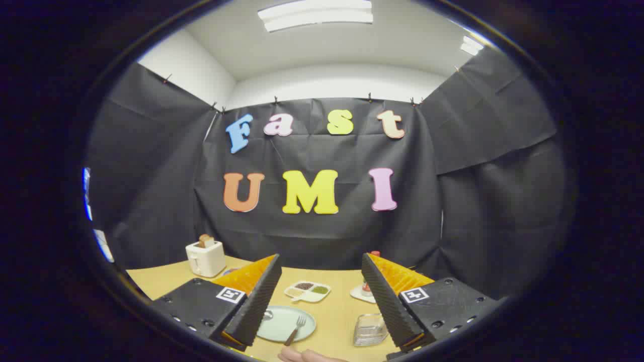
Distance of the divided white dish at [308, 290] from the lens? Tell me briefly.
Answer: Looks like 51.3 centimeters.
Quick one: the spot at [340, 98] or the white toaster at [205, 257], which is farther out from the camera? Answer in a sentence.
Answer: The spot at [340, 98] is more distant.
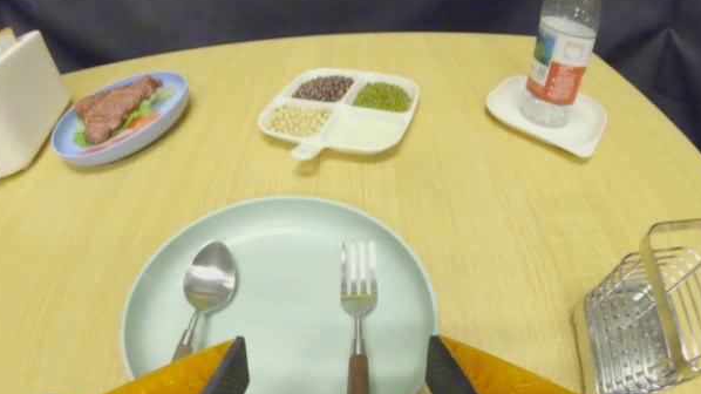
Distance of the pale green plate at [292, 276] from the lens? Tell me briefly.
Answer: Looks like 25.8 centimeters.
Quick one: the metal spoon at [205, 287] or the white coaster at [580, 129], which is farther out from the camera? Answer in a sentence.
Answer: The white coaster is more distant.
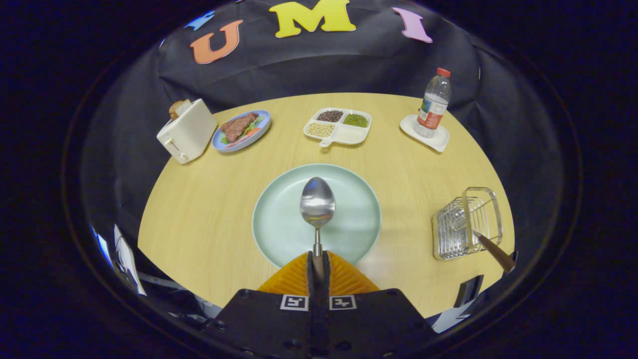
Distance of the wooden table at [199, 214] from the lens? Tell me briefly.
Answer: Looks like 28.7 centimeters.
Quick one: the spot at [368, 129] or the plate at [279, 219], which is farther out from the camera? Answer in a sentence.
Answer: The spot at [368, 129] is more distant.
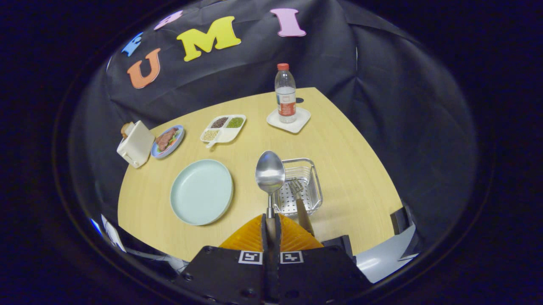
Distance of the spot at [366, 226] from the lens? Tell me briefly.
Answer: Looks like 20.9 centimeters.
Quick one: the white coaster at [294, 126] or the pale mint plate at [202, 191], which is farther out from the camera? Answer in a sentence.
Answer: The white coaster is more distant.
